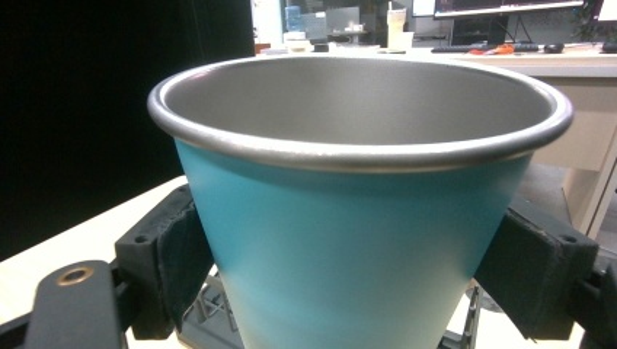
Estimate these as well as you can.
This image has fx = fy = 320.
Operator: What's the distance to the point at (175, 48) from the camera position? Tell me briefly.
Robot: The depth of the point at (175, 48) is 1.17 m.
Operator: Any idea how far the point at (543, 25) is from the point at (175, 48)? Reply in plain English.
Robot: Straight-line distance, the point at (543, 25) to the point at (175, 48): 4.24 m.
Operator: Find the depth of the point at (544, 26). Use a full sentence.
Robot: The distance from the camera to the point at (544, 26) comes out to 3.62 m.
Operator: What's the depth to the point at (501, 32)? Use a full sentence.
Robot: From the lens, the point at (501, 32) is about 1.53 m away.
